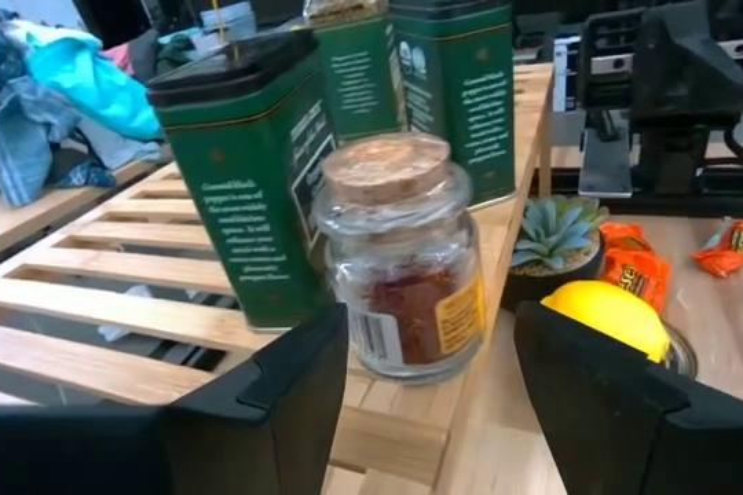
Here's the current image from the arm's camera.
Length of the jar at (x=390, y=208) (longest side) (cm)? 7
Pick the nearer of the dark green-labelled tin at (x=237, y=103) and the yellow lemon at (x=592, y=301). dark green-labelled tin
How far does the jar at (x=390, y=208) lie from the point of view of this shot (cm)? 10
